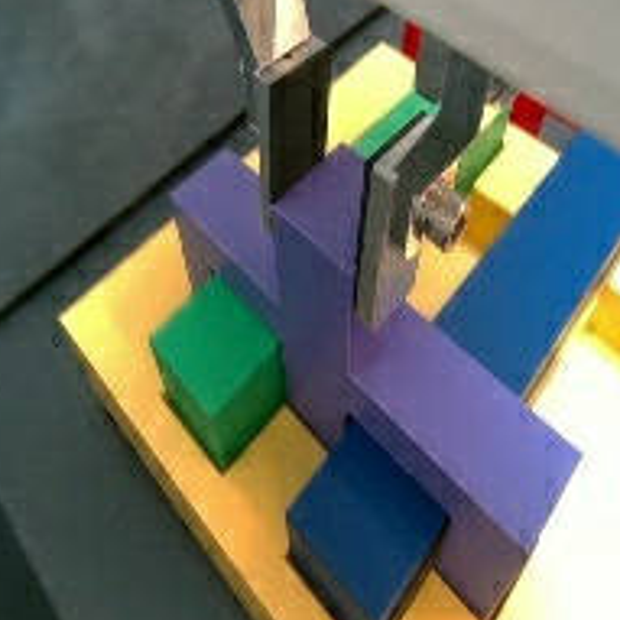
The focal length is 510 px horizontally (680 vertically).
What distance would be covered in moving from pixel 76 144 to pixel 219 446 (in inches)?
8.03

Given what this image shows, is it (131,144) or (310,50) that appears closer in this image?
(310,50)

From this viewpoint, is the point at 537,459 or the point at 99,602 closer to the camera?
the point at 537,459

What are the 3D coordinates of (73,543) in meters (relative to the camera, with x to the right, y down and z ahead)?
(-0.110, 0.082, 0.229)

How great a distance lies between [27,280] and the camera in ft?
0.97

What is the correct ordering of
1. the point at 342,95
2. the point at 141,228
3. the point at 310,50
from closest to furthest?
1. the point at 310,50
2. the point at 342,95
3. the point at 141,228

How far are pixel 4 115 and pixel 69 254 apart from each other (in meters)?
0.07

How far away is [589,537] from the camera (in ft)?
0.58

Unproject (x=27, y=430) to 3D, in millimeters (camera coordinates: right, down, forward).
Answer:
(-147, 47, 259)

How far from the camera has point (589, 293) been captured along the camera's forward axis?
0.21 m

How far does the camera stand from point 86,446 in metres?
0.25

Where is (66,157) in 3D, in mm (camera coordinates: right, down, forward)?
(-148, -69, 309)

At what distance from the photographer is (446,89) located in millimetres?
100

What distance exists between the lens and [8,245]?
29.1 centimetres

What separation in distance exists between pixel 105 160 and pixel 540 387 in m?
0.27

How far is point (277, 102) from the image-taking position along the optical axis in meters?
0.13

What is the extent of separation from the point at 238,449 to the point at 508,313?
10.9 cm

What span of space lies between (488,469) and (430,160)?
70 mm

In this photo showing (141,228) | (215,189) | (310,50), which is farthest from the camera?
(141,228)

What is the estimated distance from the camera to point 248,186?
203 millimetres

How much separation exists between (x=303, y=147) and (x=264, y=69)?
0.073ft

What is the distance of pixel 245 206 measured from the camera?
0.20 meters
